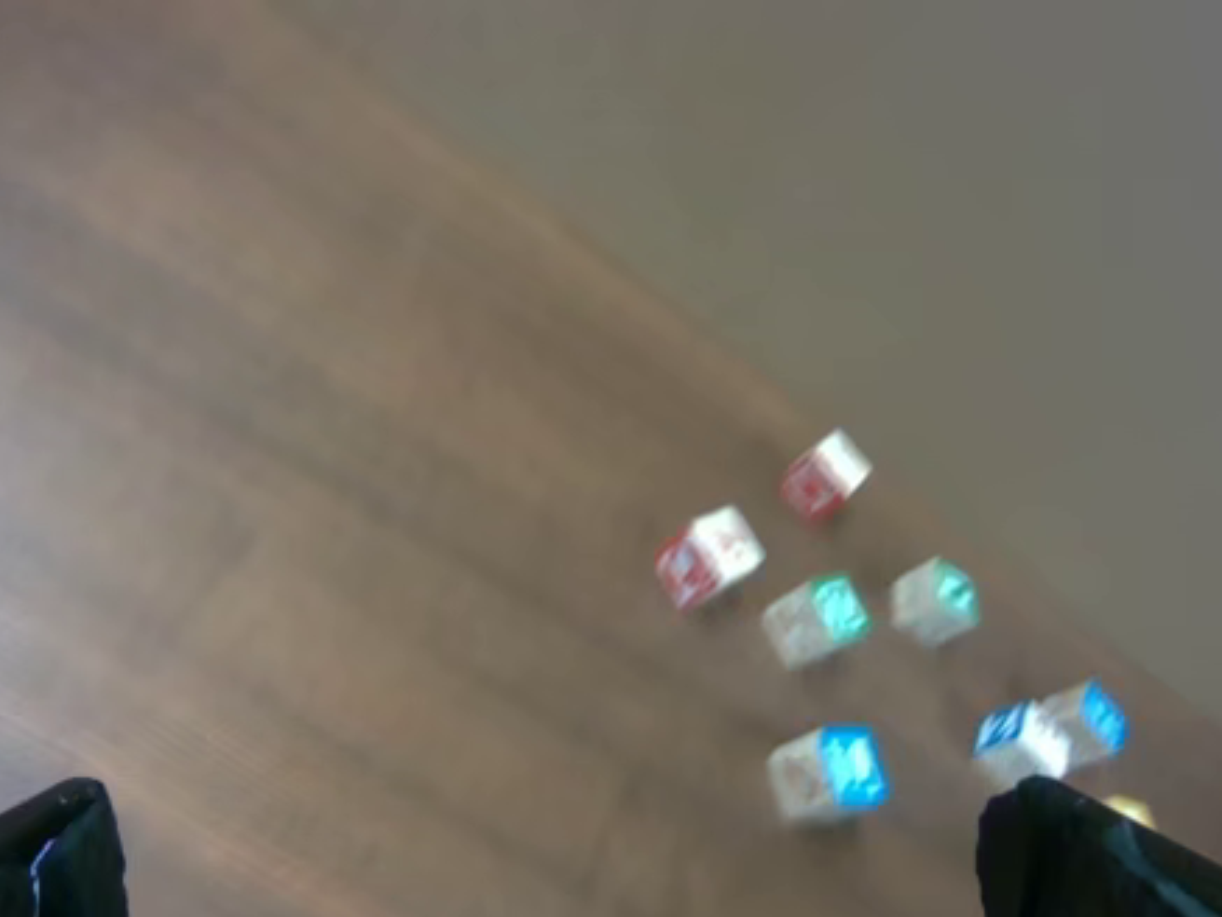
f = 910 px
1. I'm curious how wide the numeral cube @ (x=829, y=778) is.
4.6 cm
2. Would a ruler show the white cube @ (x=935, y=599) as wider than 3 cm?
yes
